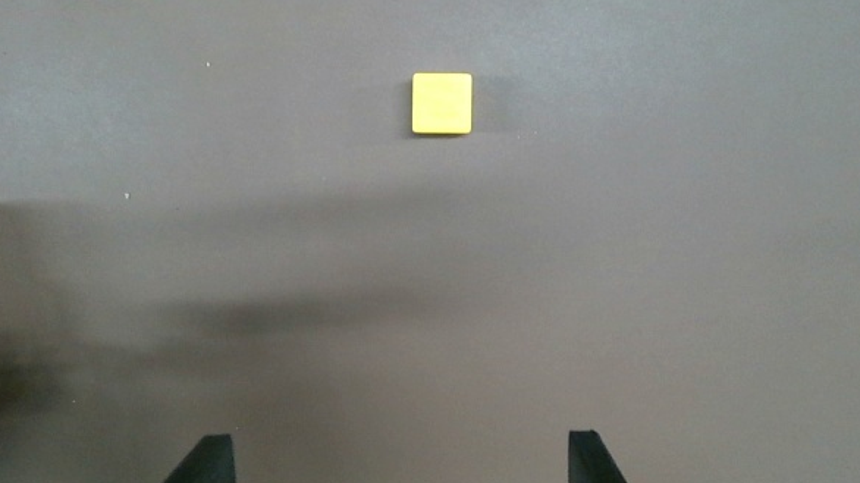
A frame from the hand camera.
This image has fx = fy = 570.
What move do the gripper fingers need, in their own frame, to reach the block?
(A) right 0.6 inches, then up 5.3 inches, then forward 13.2 inches
(B) right 0.6 inches, then down 5.3 inches, then forward 13.2 inches
A

